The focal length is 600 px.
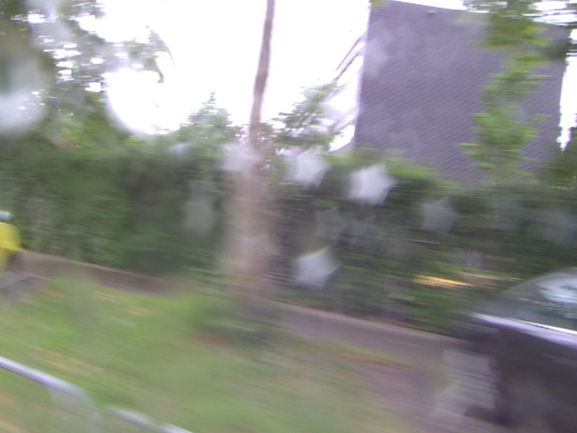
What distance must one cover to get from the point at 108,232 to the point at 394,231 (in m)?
5.78

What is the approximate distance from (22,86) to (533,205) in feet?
37.7

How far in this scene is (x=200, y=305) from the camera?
5773 millimetres

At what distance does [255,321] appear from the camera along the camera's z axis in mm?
6174

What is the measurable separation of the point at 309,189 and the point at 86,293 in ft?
12.4

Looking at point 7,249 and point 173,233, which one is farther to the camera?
point 173,233

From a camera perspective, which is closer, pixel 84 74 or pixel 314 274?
pixel 314 274

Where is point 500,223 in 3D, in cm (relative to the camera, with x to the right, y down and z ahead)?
(287, 10, 827)

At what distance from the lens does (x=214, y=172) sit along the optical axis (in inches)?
424

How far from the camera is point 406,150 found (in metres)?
30.4

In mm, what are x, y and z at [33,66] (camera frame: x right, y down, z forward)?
(-6884, -3894, 16073)

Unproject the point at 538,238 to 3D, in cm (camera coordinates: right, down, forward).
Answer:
(329, 28, 805)

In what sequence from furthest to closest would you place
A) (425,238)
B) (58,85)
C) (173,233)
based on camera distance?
(58,85) → (173,233) → (425,238)

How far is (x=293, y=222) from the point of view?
32.8 feet

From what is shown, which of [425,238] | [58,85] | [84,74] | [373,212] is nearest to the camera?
[373,212]

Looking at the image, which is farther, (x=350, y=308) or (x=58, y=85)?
(x=58, y=85)

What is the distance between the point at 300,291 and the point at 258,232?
388cm

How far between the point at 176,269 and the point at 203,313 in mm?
4980

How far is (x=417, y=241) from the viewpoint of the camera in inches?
389

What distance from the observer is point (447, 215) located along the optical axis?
345 inches

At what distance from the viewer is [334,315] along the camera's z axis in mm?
9147

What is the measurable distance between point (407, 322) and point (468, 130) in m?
23.0

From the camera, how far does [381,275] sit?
913cm
